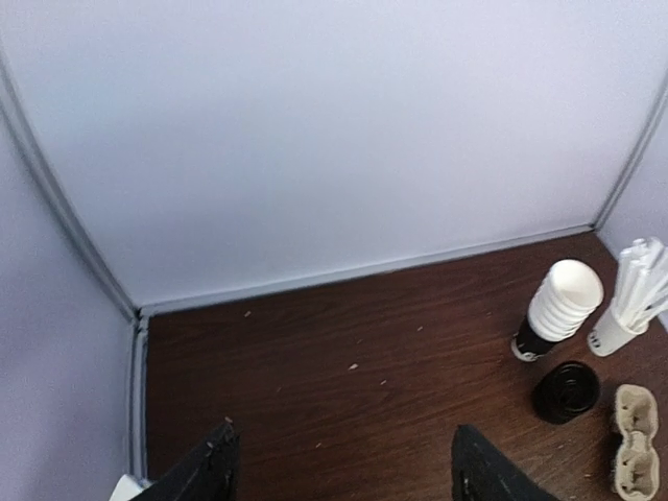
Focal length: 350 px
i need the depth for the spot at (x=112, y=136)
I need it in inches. approximately 15.0 inches
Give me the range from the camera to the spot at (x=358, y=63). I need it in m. approximately 0.408 meters
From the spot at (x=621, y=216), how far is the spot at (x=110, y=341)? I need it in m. approximately 1.221 meters
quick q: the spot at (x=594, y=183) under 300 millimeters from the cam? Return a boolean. false
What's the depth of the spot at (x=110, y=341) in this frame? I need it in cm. approximately 52.0 centimeters
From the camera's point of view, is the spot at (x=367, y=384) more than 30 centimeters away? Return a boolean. true
